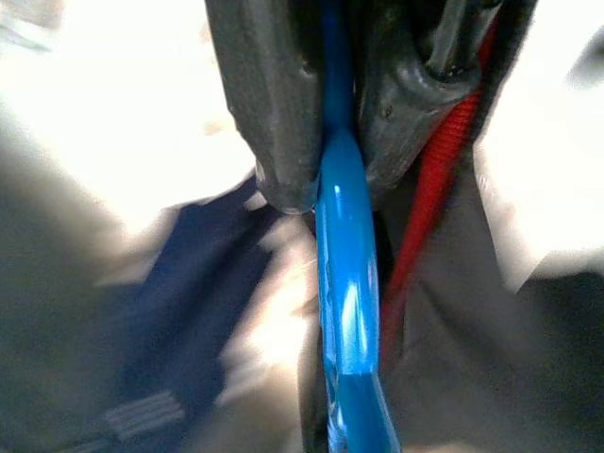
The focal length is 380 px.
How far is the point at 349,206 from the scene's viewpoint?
6.5 cm

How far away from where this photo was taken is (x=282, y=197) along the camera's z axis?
7.8 cm

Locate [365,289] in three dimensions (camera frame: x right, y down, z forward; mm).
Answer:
(11, 11, 68)

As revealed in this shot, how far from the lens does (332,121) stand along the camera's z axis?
0.219 feet

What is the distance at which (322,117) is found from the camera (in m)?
0.063

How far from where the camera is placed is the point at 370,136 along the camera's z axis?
2.66 inches

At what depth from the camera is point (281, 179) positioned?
0.072m

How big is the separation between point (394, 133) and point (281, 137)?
19 mm

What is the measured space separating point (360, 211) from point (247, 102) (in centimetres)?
2.6

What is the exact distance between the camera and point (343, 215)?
66 millimetres

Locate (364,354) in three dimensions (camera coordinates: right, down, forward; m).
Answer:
(0.012, 0.023, 0.070)

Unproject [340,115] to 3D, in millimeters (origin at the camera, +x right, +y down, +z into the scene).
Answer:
(7, -20, 67)

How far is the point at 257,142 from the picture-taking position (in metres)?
0.066

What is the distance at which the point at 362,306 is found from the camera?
0.069m
